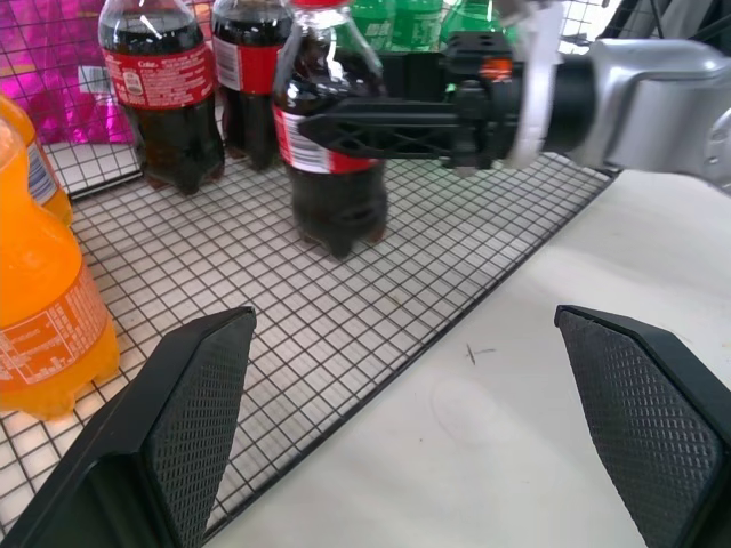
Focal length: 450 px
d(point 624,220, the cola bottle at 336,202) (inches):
9.1
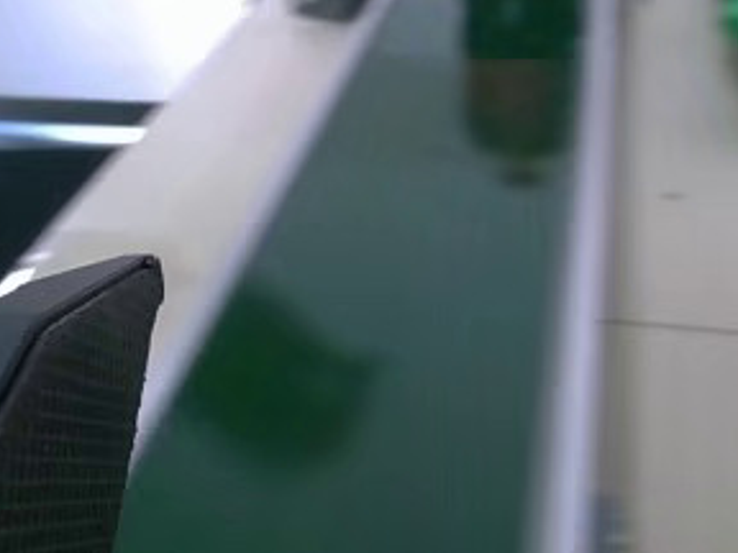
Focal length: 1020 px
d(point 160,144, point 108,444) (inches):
16.3
